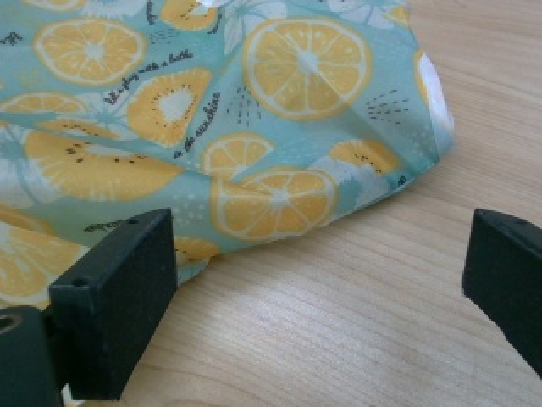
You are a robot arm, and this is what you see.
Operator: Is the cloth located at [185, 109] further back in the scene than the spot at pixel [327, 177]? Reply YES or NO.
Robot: YES
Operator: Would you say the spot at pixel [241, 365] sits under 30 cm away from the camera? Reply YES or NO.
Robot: YES
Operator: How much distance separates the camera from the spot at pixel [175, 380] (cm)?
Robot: 14.0
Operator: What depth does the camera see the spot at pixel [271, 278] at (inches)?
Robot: 6.1
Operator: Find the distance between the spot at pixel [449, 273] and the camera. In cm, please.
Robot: 14.7
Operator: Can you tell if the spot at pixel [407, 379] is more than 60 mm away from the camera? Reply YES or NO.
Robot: YES
